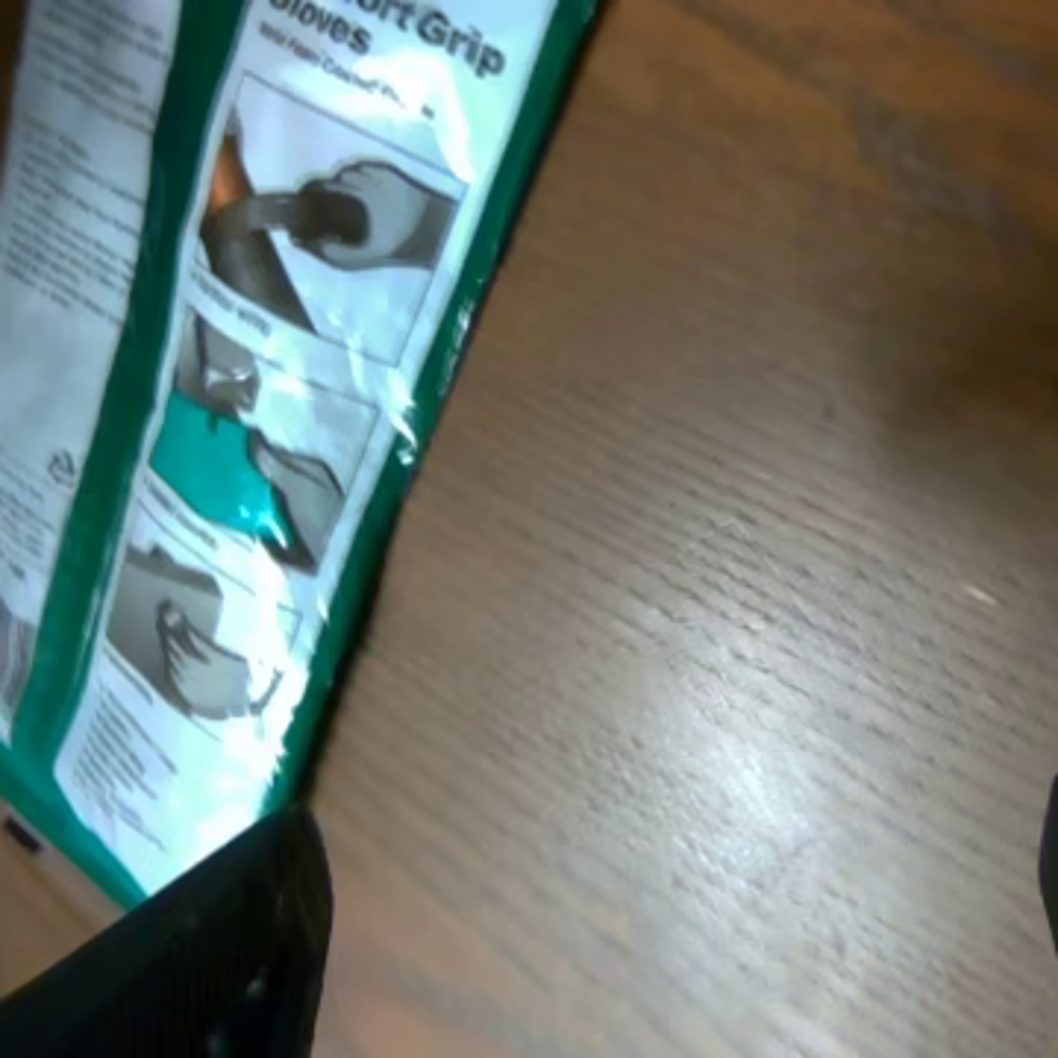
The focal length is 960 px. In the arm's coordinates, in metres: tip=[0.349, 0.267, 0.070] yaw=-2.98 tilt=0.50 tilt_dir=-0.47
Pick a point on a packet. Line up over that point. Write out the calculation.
Packet: at (274, 148)
Where the gripper would land: (850, 664)
Offset right in the image ≈ -0.109 m
Offset up in the image ≈ 0.093 m
Image right, in the arm's axes = (cos(yaw), sin(yaw)) = (cos(-2.98), sin(-2.98)) = (-0.987, -0.161)
Image up, in the arm's axes = (-sin(yaw), cos(yaw)) = (0.161, -0.987)
Move = offset right · image right + offset up · image up = -0.109 · (-0.987, -0.161) + 0.093 · (0.161, -0.987) = (0.123, -0.074) m
Target = tip + move = (0.349, 0.267) + (0.123, -0.074) = (0.472, 0.193) m
Distance to move = √(0.123² + (-0.074)²) = 0.144 m
Lined up already (within 0.02 m)? 0.144 ≥ 0.02, so no
